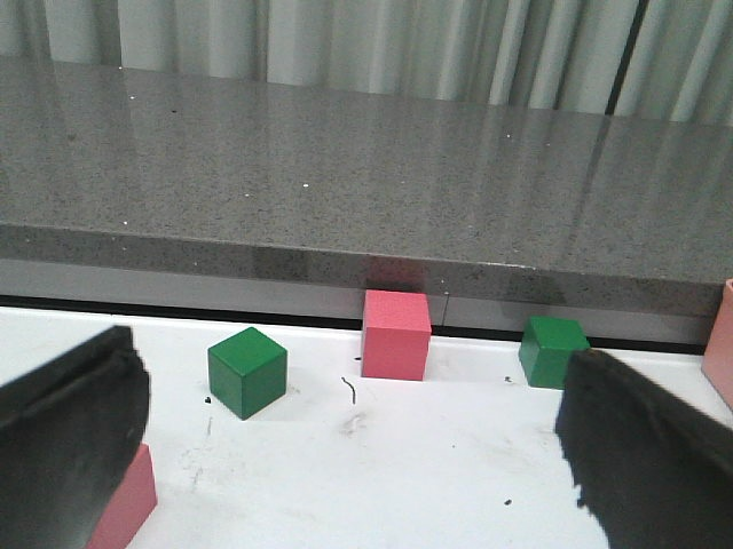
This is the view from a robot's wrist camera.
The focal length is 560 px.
lens-to-point at 565,241 distance (meters) = 0.594
the point at 704,280 z-depth (meters) = 0.548
the point at 25,162 distance from lens (meters) = 0.645
real distance the point at 25,162 to the point at 704,280 (meters) = 0.733
the point at 389,77 distance to camera (meters) = 1.073
foreground pick, the point at 118,311 vs the point at 537,420 = point at 537,420
lens-to-point at 425,18 distance (meters) = 1.041
